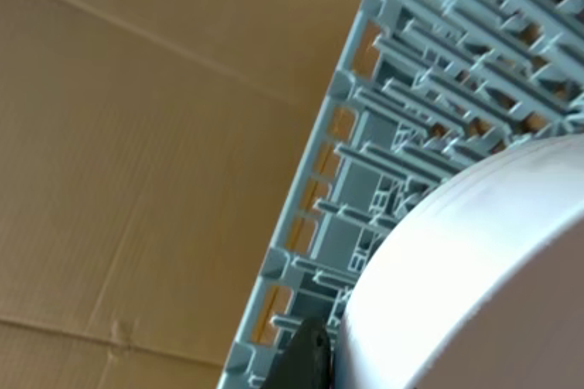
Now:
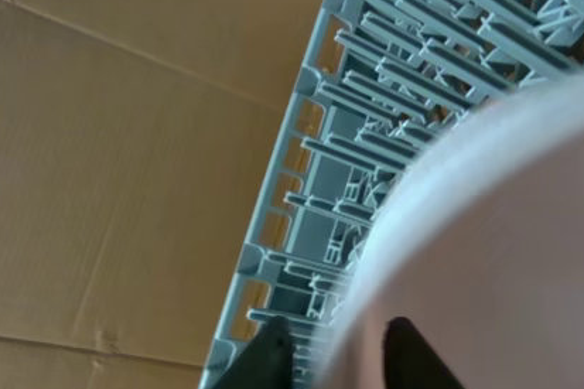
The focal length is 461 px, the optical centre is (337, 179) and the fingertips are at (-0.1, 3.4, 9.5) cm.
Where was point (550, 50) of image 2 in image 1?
out of view
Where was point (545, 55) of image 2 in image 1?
out of view
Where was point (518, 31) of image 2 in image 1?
[579, 52]
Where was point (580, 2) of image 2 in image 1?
out of view
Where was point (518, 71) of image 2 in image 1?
[570, 90]
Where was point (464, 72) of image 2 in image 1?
[515, 89]
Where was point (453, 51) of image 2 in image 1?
[501, 65]
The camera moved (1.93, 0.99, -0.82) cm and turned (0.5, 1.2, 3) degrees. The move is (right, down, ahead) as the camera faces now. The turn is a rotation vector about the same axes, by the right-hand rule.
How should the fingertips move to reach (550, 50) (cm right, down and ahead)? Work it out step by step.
Match in image 1: out of view, so can't triangulate
Estimated depth ≈ 24.8 cm
Right of the camera ≈ 11.6 cm
Down from the camera ≈ -7.0 cm
Offset = (right, down, depth) − fingertips = (11.6, -7.0, 24.8) − (-0.1, 3.4, 9.5) = (11.7, -10.4, 15.3) cm
Would closing now pinch that exact spot? no
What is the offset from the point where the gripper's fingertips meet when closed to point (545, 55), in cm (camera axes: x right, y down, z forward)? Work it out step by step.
Match in image 1: out of view, so can't triangulate
Estimated depth ≈ 25.0 cm
Right of the camera = (x − centre x) × depth / focal length = (545 − 337) × 25.0 / 461 = 11.3 cm
Down from the camera = (y − centre y) × depth / focal length = (55 − 179) × 25.0 / 461 = -6.7 cm
Offset = (right, down, depth) − fingertips = (11.3, -6.7, 25.0) − (-0.1, 3.4, 9.5) = (11.4, -10.1, 15.5) cm
Would closing now pinch that exact spot? no
